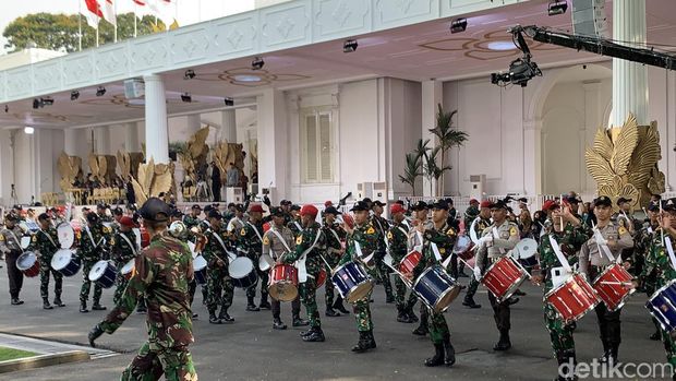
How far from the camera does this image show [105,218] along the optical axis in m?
16.8

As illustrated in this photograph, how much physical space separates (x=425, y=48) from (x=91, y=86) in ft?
39.2

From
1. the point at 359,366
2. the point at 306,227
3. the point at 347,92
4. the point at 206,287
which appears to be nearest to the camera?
the point at 359,366

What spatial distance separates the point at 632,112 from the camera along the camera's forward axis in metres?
12.2

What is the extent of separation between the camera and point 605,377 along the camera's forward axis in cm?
707

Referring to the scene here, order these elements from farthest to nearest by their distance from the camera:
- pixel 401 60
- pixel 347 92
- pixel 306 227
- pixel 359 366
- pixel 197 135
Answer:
pixel 197 135, pixel 347 92, pixel 401 60, pixel 306 227, pixel 359 366

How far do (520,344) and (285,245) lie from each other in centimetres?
369

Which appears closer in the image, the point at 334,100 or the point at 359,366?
the point at 359,366

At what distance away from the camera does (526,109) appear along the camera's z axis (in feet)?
78.1

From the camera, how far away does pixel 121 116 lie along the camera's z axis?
35156 mm

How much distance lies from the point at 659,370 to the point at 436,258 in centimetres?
248

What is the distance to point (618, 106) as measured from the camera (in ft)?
40.6

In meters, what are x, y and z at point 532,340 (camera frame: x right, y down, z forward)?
(2.40, 1.84, 8.98)

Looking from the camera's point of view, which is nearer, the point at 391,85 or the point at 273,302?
the point at 273,302

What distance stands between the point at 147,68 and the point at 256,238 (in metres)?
12.5

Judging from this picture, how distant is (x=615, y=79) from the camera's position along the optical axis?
1250 cm

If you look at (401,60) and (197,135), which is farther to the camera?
(197,135)

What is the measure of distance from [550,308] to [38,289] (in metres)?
12.7

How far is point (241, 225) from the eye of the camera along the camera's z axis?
44.8 ft

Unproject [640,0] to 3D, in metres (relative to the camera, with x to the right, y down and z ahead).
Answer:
(5.16, -3.24, 12.41)

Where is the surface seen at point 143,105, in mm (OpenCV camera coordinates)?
(-8136, -3555, 30391)

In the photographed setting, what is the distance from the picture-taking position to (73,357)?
328 inches

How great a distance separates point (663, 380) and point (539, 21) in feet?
38.6
